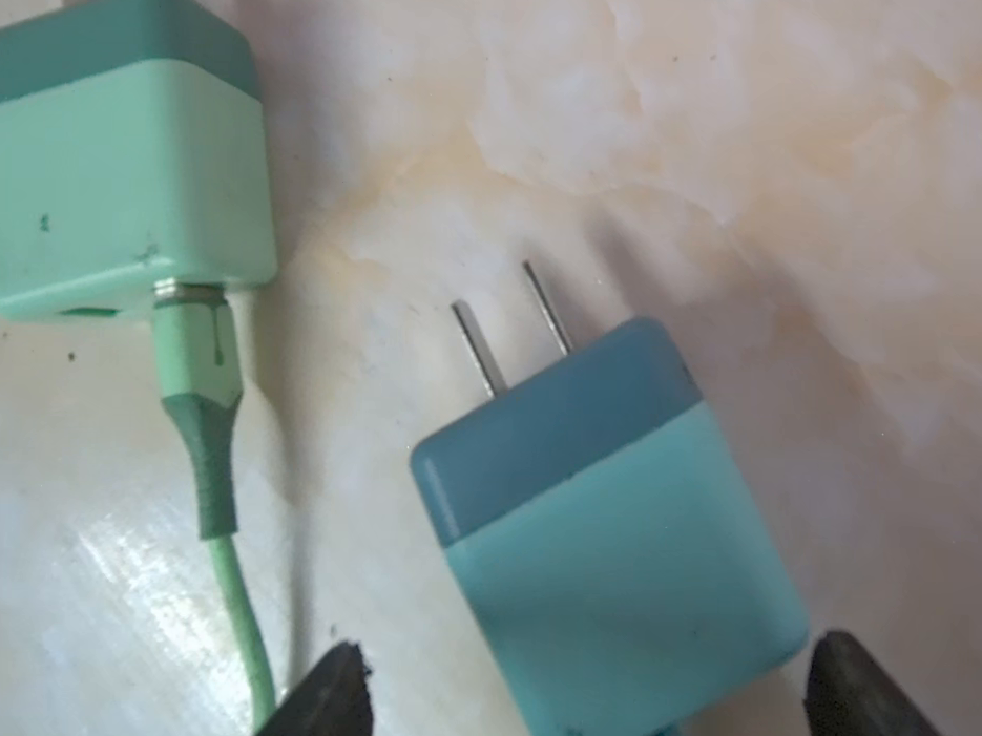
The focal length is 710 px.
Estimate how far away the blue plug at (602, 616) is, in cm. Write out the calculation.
True span ≈ 4.0 cm
Edge pixels: (498, 666), (770, 537)
Apparent span = √((770 - 498)² + (666 - 537)²) = 301 px
Depth = focal length · true span / apparent span = 710 · 4.0 / 301 = 9.4 cm
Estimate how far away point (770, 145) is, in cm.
12.2
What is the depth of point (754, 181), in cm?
12.2
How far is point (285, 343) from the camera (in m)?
0.131
